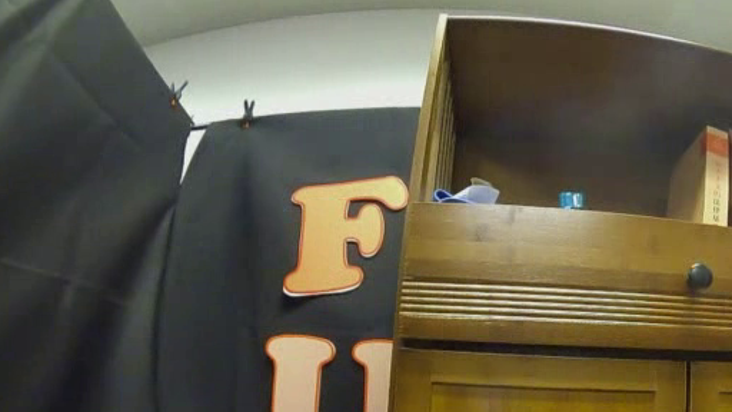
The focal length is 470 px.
Work out whether the surface at x=346, y=86 or the surface at x=346, y=211 is the more distant one. surface at x=346, y=86
What's the camera's distance to the surface at x=166, y=253 in m? Digits only. 1.08
So how far away from us is the surface at x=262, y=32 in this picture in m? Digits only. 2.04
I'd like to know how much farther the surface at x=671, y=20 is than the surface at x=371, y=72 from where the camera is. Use m. Digits only. 0.29
